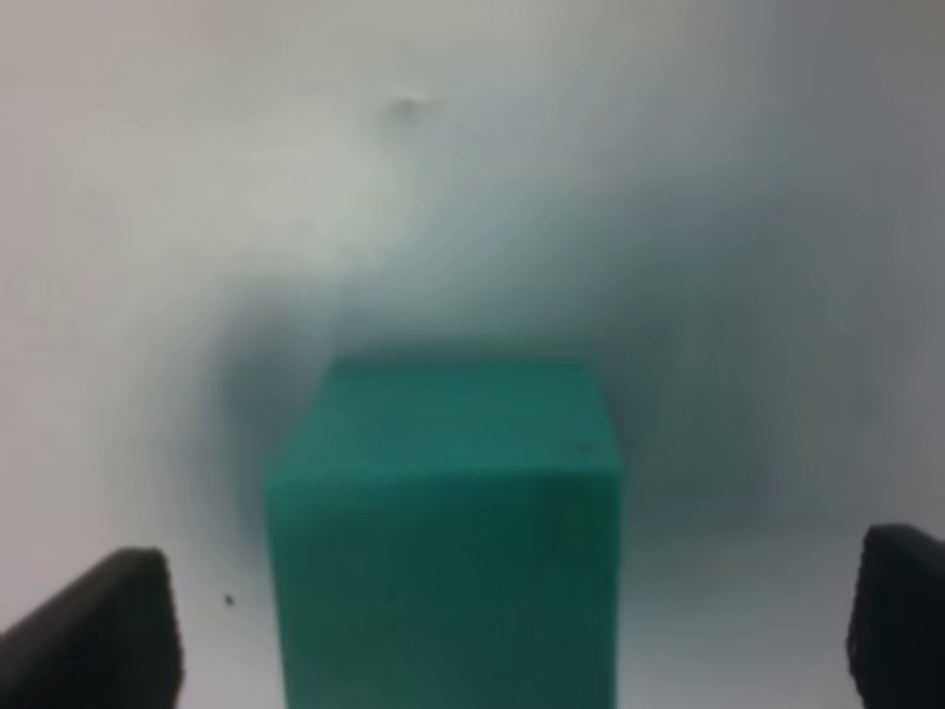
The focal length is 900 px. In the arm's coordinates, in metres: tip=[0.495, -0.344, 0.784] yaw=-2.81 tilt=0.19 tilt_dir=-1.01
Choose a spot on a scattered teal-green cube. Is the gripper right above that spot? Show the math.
Scattered teal-green cube: pixel (442, 532)
Spot straight below the gripper: (494, 579)
Error right in the image ≈ -0.006 m
Error up in the image ≈ 0.013 m
Image right, in the arm's axes = (cos(yaw), sin(yaw)) = (cos(-2.81), sin(-2.81)) = (-0.946, -0.326)
Image up, in the arm's axes = (-sin(yaw), cos(yaw)) = (0.326, -0.946)
Move = error right × image right + error up × image up = -0.006 × (-0.946, -0.326) + 0.013 × (0.326, -0.946) = (0.010, -0.010) m
Goal = tip + move = (0.495, -0.344) + (0.010, -0.010) = (0.505, -0.354) m
Distance to move = √(0.010² + (-0.010)²) = 0.014 m
Lined up (within 0.02 m)? 0.014 < 0.02, so yes
